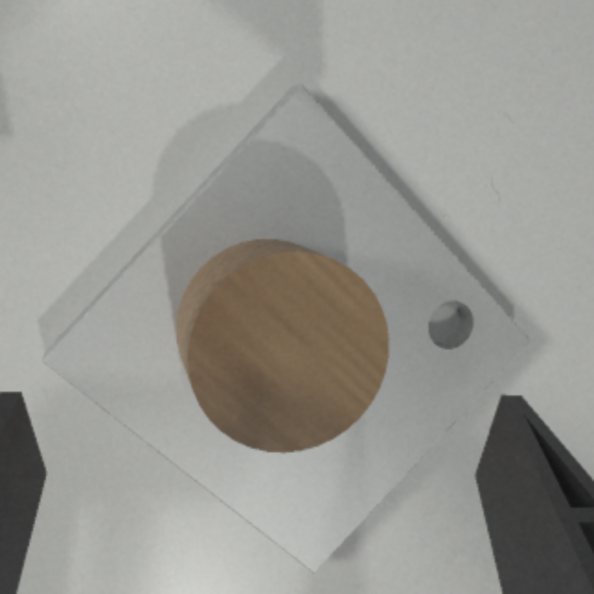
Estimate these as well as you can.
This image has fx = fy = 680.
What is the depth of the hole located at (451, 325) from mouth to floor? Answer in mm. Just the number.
7

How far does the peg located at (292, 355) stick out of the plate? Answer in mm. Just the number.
24

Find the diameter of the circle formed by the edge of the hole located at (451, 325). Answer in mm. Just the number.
12

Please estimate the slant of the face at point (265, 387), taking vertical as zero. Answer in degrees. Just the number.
90

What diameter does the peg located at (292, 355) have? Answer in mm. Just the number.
41

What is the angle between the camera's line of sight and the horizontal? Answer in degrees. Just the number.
71

